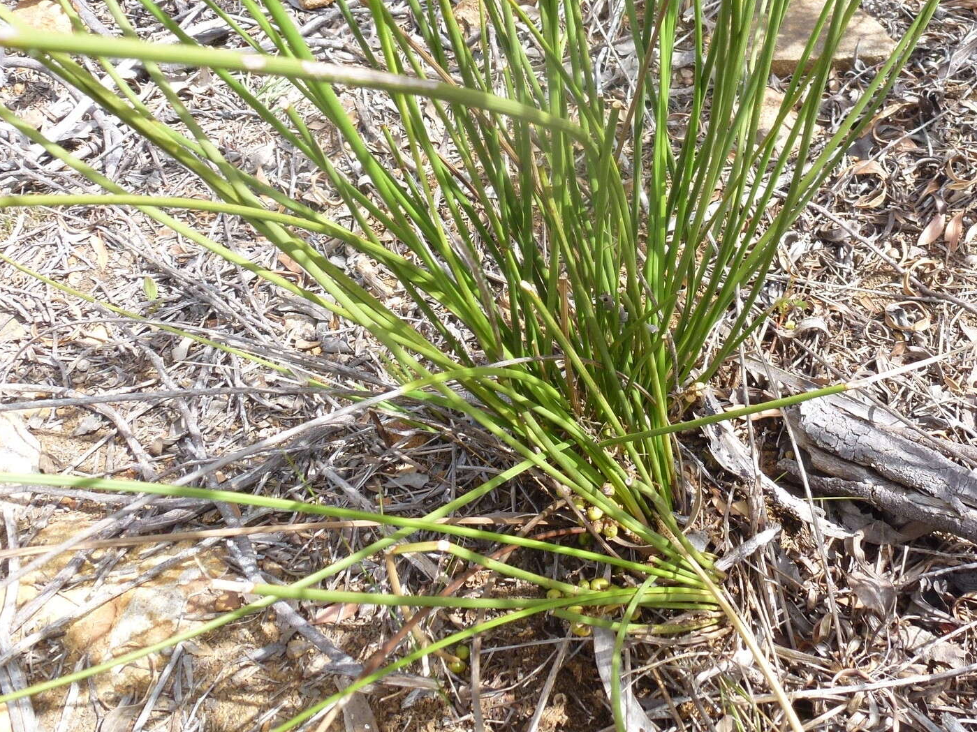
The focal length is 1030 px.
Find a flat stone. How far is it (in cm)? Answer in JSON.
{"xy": [848, 49], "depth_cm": 71.1}
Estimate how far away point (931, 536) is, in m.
0.526
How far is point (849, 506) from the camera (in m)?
0.538
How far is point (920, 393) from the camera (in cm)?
56.7
